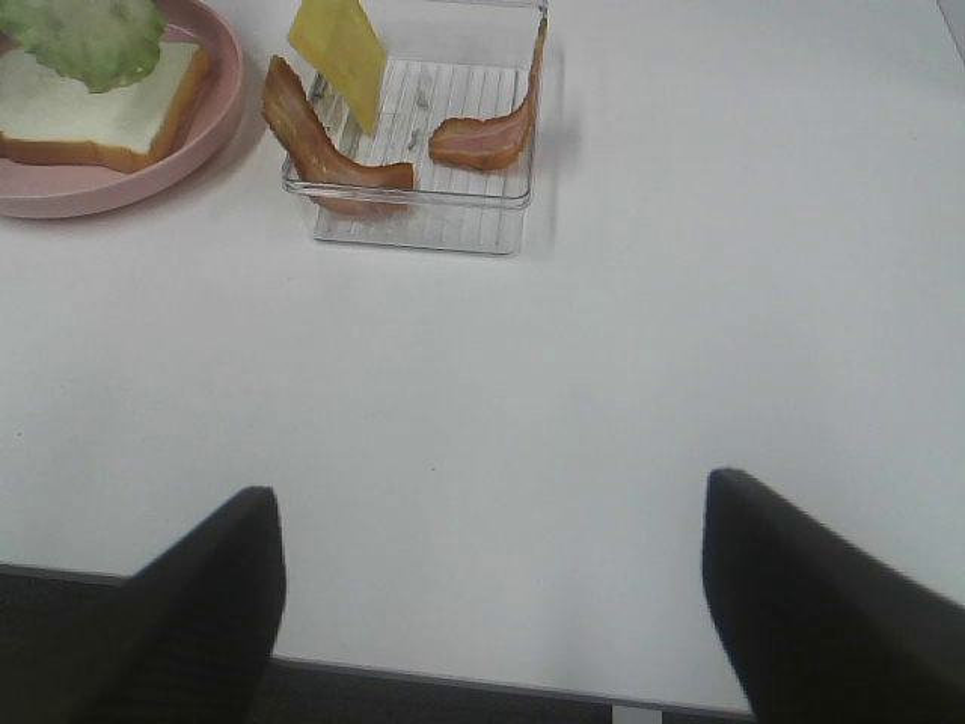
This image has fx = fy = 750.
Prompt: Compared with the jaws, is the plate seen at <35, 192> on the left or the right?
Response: left

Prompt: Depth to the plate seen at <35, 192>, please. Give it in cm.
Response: around 44.3 centimeters

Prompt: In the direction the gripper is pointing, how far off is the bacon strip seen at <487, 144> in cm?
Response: around 36.7 centimeters

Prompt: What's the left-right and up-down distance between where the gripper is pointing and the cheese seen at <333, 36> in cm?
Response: left 8.0 centimeters, up 7.7 centimeters

